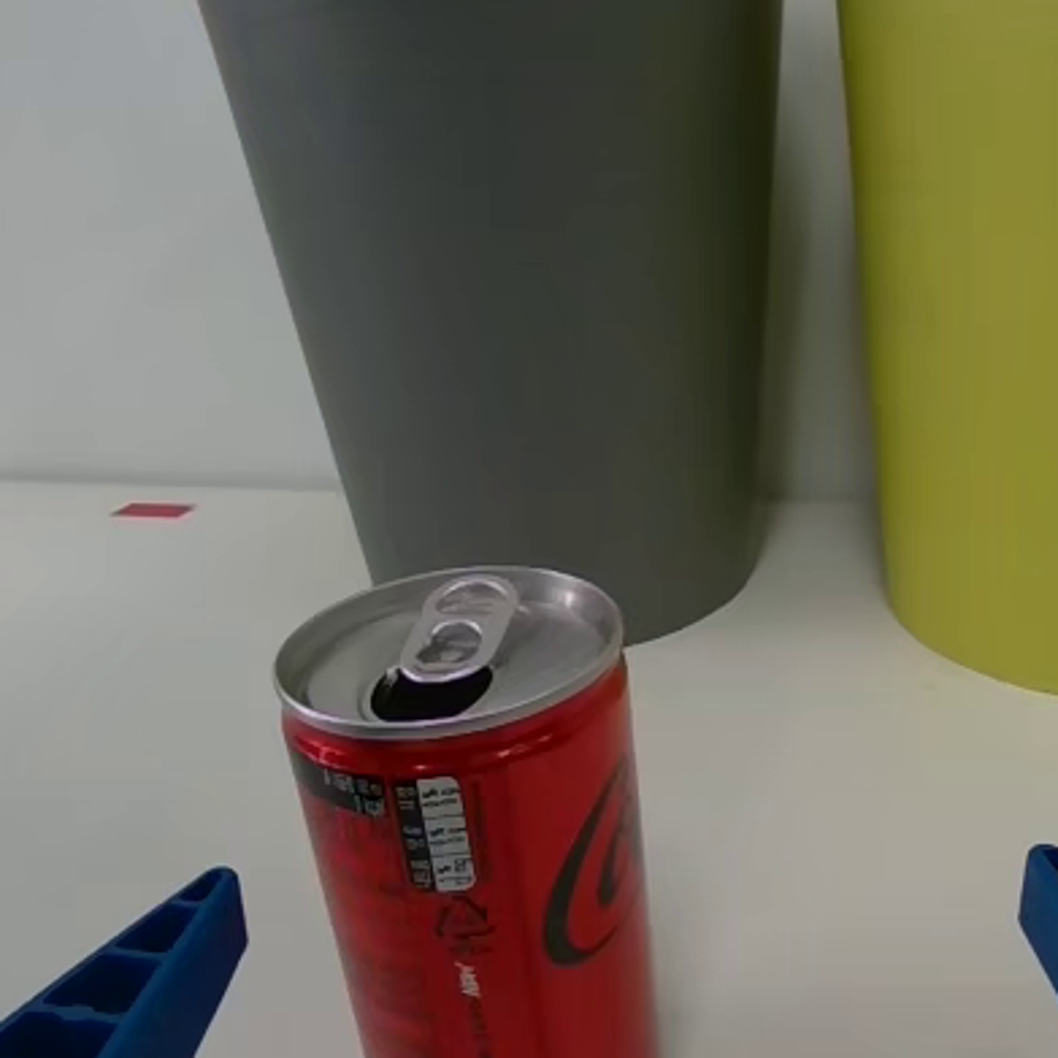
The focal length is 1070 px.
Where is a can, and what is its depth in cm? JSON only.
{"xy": [469, 791], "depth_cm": 14.1}
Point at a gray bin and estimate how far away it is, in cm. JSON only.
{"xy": [518, 234], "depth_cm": 31.3}
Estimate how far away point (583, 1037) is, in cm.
16.4
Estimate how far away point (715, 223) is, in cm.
33.8
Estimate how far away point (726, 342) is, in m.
0.363
